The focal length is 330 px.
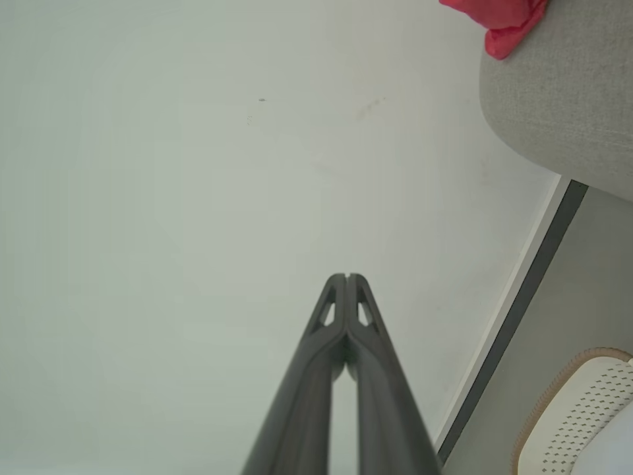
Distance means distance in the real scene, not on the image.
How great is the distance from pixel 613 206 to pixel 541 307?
239mm

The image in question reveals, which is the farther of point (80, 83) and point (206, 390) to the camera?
point (206, 390)

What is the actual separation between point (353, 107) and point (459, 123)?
7.05 inches

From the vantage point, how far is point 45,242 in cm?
60.4

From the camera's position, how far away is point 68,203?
1.894 ft

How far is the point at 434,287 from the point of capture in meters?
0.641

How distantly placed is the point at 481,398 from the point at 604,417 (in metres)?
0.401

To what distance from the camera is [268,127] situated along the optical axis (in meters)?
0.532

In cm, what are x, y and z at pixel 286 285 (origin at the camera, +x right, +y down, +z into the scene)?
(-6.1, 9.6, 64.1)

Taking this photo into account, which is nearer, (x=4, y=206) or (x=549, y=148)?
(x=549, y=148)

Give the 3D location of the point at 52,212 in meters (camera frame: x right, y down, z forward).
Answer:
(-0.450, -0.041, 0.583)

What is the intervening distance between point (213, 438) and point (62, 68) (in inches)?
33.10

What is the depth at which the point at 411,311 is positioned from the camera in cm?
66.4

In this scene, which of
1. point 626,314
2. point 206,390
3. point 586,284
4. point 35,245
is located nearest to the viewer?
point 626,314

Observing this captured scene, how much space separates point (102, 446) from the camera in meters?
0.830

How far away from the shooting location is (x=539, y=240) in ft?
1.925

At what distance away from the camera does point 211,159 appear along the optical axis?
1.809 ft

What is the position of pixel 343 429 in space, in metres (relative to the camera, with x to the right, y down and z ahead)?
(0.065, 0.493, 0.782)

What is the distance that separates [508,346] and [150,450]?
0.957m

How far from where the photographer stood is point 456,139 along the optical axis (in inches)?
20.92

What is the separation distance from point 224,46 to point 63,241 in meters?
0.439

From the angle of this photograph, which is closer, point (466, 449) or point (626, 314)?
point (626, 314)

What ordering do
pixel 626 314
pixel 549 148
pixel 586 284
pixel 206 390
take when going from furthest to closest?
1. pixel 206 390
2. pixel 586 284
3. pixel 626 314
4. pixel 549 148
